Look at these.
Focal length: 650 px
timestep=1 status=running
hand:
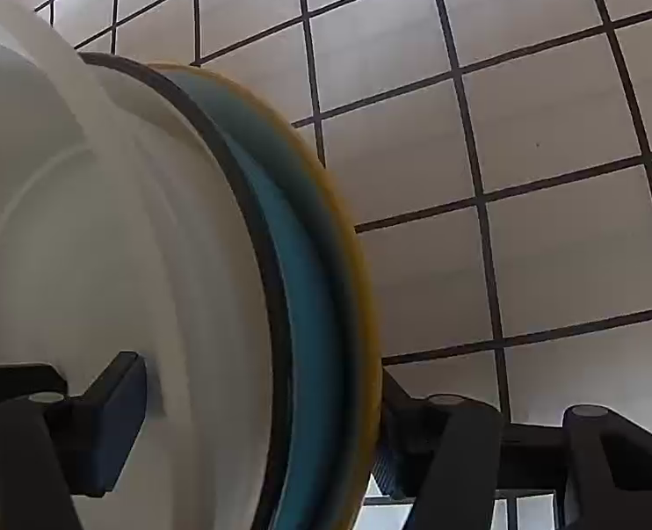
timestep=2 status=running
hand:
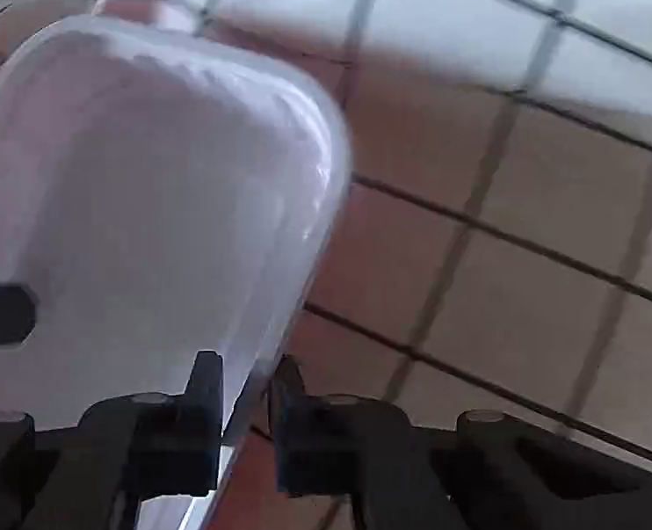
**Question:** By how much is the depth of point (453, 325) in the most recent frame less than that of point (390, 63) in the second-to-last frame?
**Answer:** 5.4 cm

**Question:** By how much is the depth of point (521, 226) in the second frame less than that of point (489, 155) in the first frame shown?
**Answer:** 3.5 cm

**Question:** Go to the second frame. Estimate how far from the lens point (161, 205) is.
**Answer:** 14.1 cm

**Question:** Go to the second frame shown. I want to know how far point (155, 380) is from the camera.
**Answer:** 14.3 cm

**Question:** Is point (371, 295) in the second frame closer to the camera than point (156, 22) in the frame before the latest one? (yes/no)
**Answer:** yes

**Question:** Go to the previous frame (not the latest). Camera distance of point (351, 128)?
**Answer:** 20.2 cm

